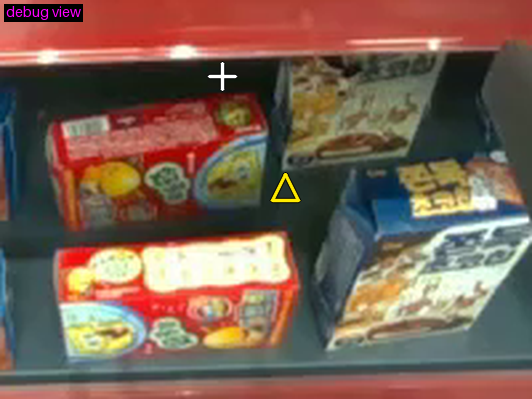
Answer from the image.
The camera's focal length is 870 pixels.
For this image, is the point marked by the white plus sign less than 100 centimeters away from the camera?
Yep.
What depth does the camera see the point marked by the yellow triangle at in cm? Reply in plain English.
From the lens, the point marked by the yellow triangle is about 64.1 centimeters away.
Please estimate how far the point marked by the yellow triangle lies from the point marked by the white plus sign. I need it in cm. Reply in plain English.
Measured point to point, the point marked by the yellow triangle and the point marked by the white plus sign are 9.2 centimeters apart.
